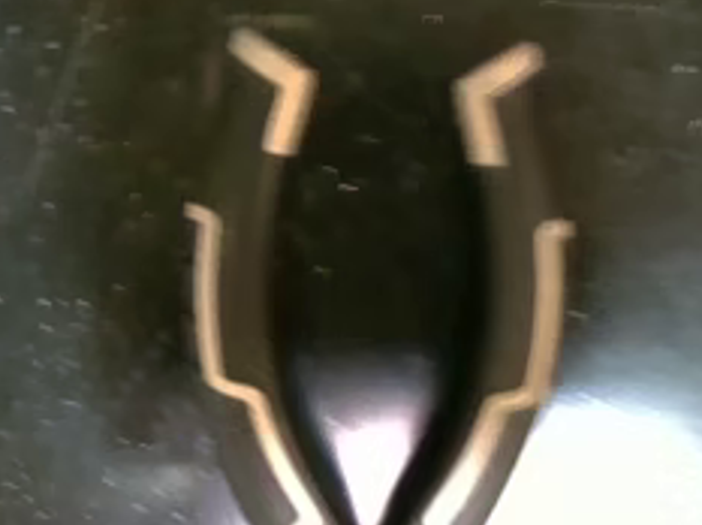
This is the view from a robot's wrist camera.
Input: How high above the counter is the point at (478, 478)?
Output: 1.6cm.
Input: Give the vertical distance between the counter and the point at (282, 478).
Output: 1.5cm.
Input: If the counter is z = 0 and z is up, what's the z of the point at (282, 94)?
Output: 1.6cm.
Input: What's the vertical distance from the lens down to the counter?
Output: 15.6cm.
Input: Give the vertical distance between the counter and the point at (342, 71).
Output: 0.0cm.
